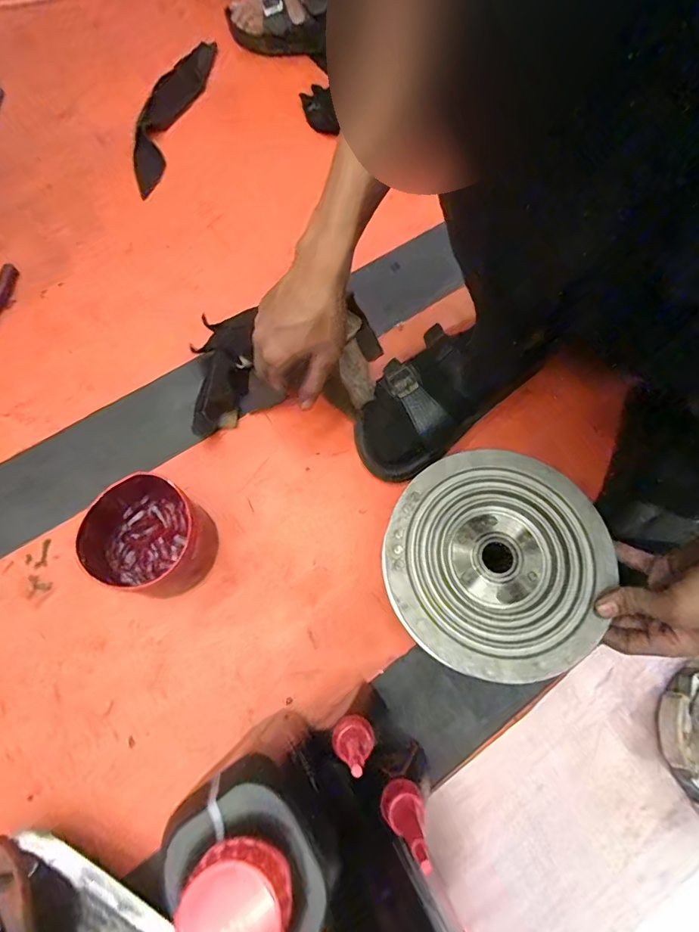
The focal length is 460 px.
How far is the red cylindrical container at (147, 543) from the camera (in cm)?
42.6
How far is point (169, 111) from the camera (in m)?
0.69
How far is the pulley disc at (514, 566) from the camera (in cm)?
37.1
